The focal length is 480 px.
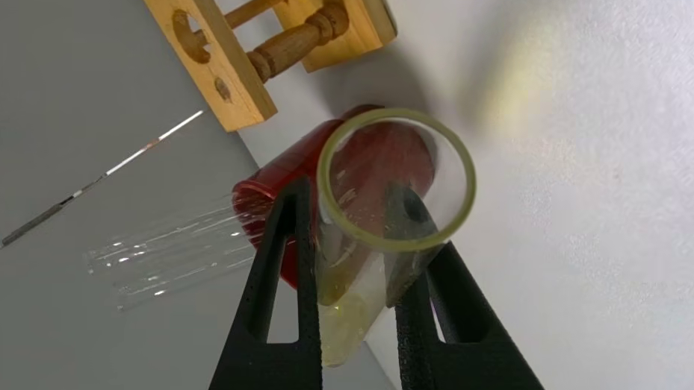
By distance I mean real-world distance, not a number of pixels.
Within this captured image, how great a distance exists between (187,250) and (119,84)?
0.143 meters

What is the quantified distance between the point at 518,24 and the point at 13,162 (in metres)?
0.327

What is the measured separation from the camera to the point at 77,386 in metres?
0.346

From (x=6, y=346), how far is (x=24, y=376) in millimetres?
27

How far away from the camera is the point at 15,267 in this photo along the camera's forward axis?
321 millimetres

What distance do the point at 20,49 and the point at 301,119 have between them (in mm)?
202

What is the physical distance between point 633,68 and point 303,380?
164 mm

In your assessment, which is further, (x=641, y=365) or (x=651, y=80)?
(x=641, y=365)

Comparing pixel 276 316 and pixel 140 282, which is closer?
pixel 140 282

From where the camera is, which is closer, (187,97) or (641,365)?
(641,365)

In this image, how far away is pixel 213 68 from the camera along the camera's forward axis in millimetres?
190

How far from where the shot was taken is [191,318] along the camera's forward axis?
40.1 centimetres

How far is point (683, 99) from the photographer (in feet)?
0.565

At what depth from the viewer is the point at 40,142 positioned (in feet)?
1.078

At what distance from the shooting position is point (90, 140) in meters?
0.349

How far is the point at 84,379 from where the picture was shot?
34.9 cm

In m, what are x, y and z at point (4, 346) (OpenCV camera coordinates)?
(-0.243, 0.107, 0.317)

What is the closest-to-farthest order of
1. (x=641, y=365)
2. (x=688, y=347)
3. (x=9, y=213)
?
(x=688, y=347), (x=641, y=365), (x=9, y=213)

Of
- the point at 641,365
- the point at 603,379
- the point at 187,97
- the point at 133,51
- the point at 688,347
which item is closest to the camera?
the point at 688,347

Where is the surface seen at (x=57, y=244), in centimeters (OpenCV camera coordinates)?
(-21.4, 3.6, 33.6)

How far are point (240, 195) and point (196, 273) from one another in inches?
7.23

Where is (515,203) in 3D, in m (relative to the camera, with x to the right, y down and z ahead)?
(0.084, 0.004, 0.251)

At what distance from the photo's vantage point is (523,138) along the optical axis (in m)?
0.224
